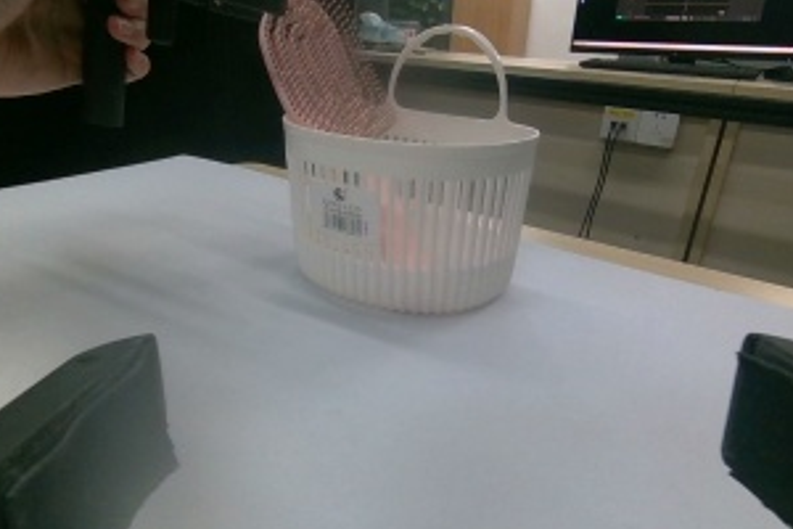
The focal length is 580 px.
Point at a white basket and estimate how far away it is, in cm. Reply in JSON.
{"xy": [408, 197], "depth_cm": 30.5}
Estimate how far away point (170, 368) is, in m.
0.284
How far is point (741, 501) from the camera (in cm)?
21.5
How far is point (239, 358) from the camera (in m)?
0.294
